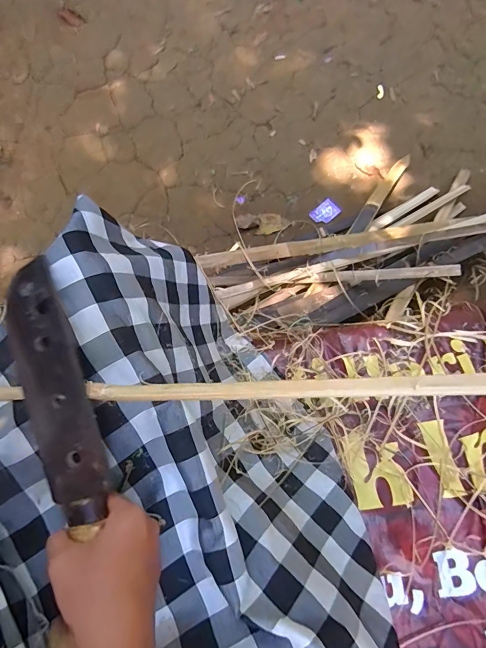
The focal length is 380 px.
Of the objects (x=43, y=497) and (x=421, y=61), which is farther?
(x=421, y=61)

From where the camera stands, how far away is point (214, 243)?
1.093 meters

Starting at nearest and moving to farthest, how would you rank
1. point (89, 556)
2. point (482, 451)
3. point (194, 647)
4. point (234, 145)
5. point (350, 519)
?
point (89, 556) → point (194, 647) → point (350, 519) → point (482, 451) → point (234, 145)

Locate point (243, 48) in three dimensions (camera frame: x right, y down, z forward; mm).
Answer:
(2, -908, 1242)

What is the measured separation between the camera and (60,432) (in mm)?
330

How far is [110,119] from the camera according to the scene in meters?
1.226

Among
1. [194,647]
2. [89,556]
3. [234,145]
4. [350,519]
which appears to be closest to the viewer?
[89,556]

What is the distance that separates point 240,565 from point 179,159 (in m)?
1.132

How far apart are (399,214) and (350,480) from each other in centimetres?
79.9

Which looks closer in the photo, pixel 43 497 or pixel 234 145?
pixel 43 497

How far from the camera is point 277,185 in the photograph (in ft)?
3.763

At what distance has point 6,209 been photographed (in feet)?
3.829

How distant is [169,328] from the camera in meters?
0.426

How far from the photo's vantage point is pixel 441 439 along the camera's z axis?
52.9 cm

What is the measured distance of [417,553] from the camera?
490 millimetres

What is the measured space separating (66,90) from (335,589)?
60.03 inches

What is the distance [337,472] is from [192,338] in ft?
0.860

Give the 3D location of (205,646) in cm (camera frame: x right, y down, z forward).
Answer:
(-3.4, 29.0, 33.9)

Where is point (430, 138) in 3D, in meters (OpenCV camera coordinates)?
(0.575, -0.569, 1.154)

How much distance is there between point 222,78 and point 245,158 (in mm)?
294

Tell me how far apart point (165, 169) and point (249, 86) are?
1.259 feet

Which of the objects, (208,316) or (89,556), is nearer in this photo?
(89,556)

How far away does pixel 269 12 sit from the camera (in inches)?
50.17
